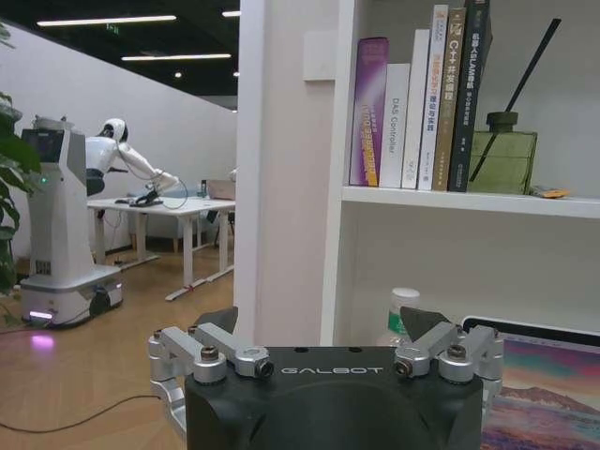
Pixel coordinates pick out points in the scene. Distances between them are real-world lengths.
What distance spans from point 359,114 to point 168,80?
603.6cm

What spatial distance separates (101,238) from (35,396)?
1951 millimetres

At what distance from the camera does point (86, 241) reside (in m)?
2.44

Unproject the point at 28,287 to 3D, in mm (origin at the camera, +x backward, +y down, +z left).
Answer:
(-2310, 364, 1726)

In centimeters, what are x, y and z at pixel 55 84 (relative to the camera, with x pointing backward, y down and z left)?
(-317.8, -126.4, 213.8)

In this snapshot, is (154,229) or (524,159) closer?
(524,159)

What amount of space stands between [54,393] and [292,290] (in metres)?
1.62

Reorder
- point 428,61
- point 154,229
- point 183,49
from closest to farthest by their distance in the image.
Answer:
point 428,61 < point 154,229 < point 183,49

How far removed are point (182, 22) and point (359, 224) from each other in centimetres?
639.5

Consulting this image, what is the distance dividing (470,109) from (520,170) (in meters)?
0.13

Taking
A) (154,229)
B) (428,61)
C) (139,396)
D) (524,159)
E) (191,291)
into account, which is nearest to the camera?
(428,61)

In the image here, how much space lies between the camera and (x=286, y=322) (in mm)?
803

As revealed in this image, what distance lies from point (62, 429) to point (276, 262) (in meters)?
1.40

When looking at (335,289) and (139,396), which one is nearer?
(335,289)

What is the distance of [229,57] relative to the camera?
223.48 inches

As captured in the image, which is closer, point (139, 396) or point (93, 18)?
point (139, 396)

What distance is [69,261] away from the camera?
7.607ft

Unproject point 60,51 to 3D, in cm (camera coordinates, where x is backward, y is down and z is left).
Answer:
(-320.0, -156.9, 211.2)

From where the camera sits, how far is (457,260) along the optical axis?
0.69 m

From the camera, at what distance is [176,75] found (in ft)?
18.67

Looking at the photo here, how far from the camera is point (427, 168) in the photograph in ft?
1.65

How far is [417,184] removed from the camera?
1.677ft

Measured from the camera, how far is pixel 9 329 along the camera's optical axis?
231.7 centimetres
